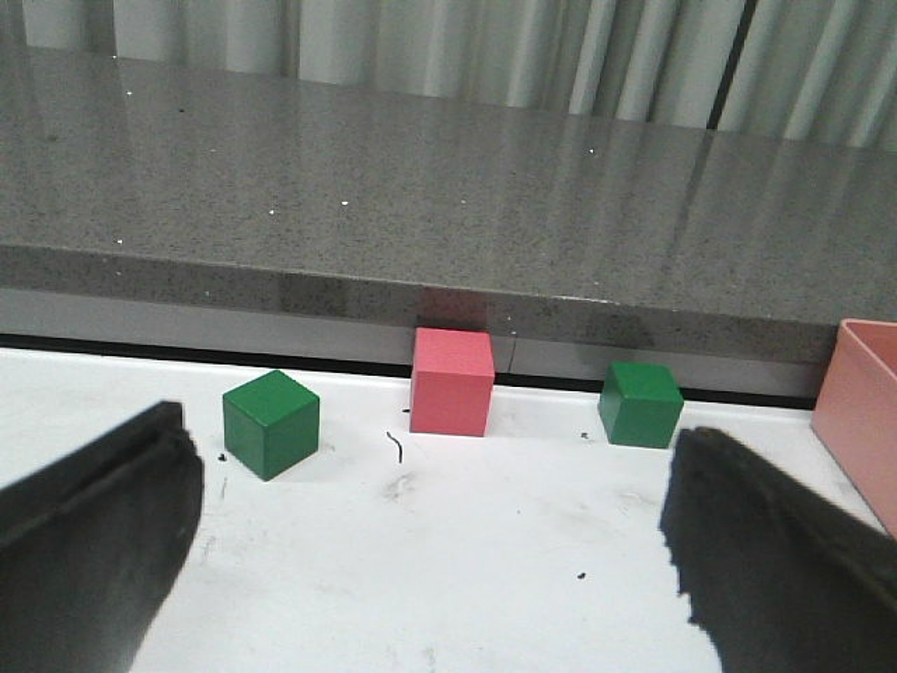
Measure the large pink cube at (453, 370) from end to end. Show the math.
Real span ≈ 8.1 cm
Edge pixels: (449, 434), (456, 332)
Span in pixels = √((456 - 449)² + (434 - 332)²) = 102 px
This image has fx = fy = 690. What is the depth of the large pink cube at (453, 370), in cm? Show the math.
Depth = focal length × real span / span in pixels = 690 × 8.1 / 102 = 54.8 cm
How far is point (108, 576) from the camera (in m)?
0.082
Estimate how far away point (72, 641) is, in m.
0.077
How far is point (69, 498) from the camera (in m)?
0.074
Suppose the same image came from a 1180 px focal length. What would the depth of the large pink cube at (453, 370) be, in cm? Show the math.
Depth = focal length × real span / span in pixels = 1180 × 8.1 / 102 = 93.7 cm
